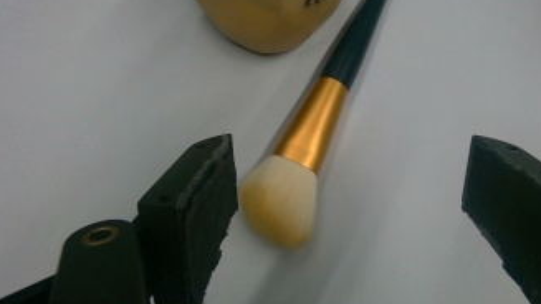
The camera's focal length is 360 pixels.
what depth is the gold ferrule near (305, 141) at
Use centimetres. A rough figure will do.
16 centimetres
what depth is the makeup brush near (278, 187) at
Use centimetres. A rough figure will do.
14 centimetres
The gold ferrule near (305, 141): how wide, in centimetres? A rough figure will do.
2 centimetres
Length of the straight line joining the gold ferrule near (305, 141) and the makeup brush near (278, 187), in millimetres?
26 millimetres
